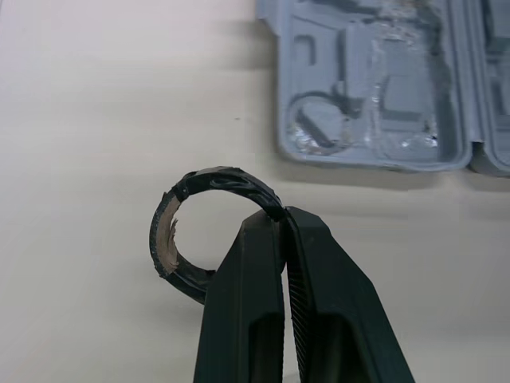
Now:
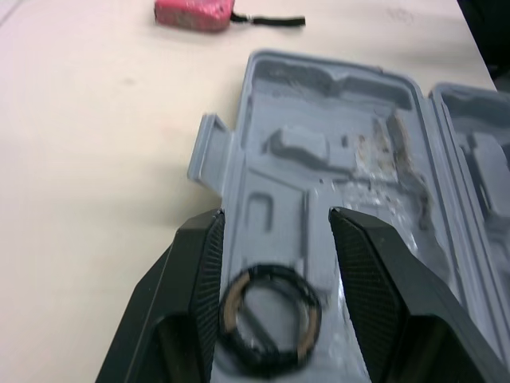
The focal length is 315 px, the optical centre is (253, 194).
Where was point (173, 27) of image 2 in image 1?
out of view
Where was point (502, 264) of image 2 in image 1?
[493, 78]
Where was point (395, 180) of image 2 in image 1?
[414, 16]
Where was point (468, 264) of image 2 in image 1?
[467, 77]
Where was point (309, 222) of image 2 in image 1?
[345, 53]
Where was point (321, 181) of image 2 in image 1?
[352, 21]
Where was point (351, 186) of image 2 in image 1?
[376, 24]
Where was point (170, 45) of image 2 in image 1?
out of view
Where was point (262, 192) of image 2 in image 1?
[305, 34]
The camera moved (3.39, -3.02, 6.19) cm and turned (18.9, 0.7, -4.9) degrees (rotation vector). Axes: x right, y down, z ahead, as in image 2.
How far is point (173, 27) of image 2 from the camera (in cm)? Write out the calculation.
Same point in image 1: out of view, so can't triangulate
Depth by eye: about 25.2 cm
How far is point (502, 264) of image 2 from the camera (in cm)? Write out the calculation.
Same point in image 1: (493, 78)
Lens distortion: too large to triangulate
Depth by eye: about 16.7 cm
